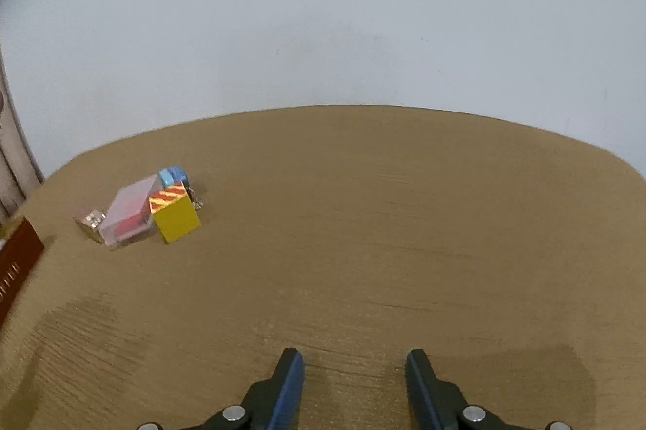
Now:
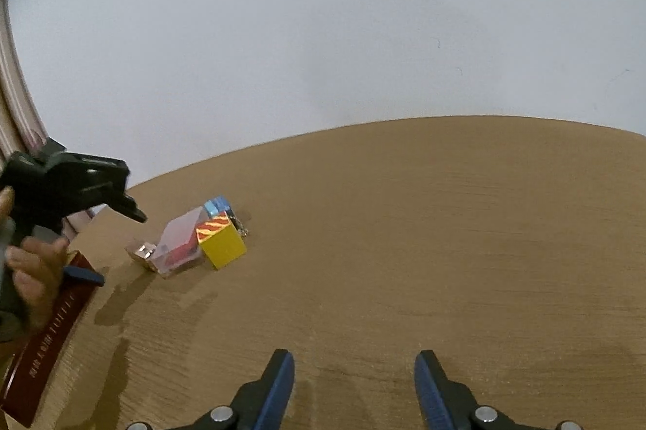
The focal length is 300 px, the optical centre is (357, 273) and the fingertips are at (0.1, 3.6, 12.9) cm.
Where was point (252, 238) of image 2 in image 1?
[207, 211]
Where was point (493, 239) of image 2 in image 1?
[461, 238]
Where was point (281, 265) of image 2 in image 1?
[239, 244]
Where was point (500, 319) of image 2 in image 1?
[469, 320]
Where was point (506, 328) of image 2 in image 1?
[474, 329]
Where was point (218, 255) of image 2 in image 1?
[170, 228]
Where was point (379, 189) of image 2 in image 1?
[345, 174]
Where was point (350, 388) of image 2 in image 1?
[317, 380]
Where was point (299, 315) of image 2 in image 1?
[259, 300]
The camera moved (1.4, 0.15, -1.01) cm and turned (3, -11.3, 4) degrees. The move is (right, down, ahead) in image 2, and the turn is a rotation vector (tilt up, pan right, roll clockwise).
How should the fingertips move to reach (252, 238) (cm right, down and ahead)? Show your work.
In image 1: (207, 211)
Lens distortion: too large to triangulate
Depth by eye ≈ 26.2 cm
Right of the camera ≈ -9.6 cm
Down from the camera ≈ -3.2 cm
Offset = (right, down, depth) - fingertips = (-9.6, -3.2, 26.2) - (0.1, 3.6, 12.9) = (-9.7, -6.8, 13.3) cm
Between the fingers? no
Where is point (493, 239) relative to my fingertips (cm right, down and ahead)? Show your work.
In image 1: (461, 238)
Lens distortion: too large to triangulate
Depth by eye ≈ 19.8 cm
Right of the camera ≈ 9.7 cm
Down from the camera ≈ -2.4 cm
Offset = (right, down, depth) - fingertips = (9.7, -2.4, 19.8) - (0.1, 3.6, 12.9) = (9.6, -6.0, 6.9) cm
Between the fingers? no
